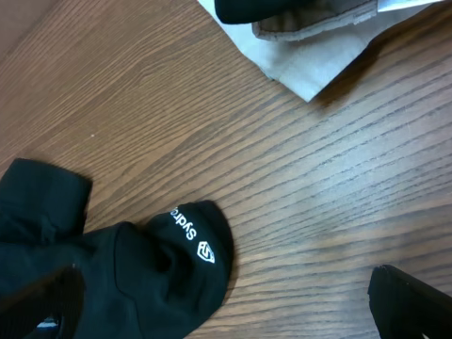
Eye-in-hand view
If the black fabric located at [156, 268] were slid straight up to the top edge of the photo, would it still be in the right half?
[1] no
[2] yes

[1]

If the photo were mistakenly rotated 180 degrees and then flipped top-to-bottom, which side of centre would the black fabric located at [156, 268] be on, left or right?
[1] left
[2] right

[2]

